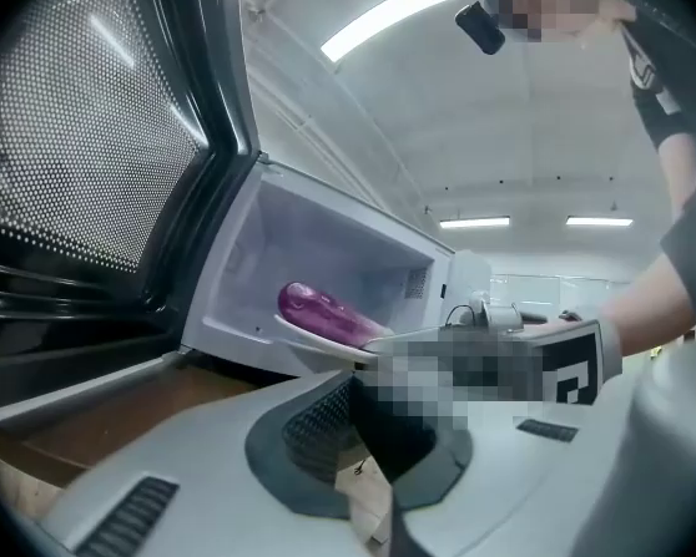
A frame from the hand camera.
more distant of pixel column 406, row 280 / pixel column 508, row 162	Pixel column 508, row 162.
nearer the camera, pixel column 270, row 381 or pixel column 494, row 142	Pixel column 270, row 381.
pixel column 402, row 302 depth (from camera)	0.33m.
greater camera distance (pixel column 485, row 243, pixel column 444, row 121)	Pixel column 485, row 243.
